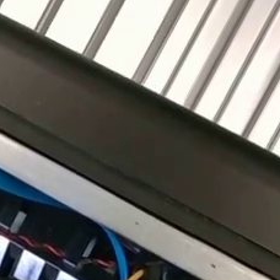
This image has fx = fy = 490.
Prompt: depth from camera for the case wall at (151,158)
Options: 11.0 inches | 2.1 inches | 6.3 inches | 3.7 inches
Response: 6.3 inches

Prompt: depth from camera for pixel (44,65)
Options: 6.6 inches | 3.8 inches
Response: 6.6 inches

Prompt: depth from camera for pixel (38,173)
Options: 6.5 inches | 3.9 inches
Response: 6.5 inches

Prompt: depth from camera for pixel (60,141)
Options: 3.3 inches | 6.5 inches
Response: 6.5 inches

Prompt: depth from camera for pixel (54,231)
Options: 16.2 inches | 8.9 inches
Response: 8.9 inches

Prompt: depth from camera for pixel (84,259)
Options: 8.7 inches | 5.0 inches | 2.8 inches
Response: 8.7 inches

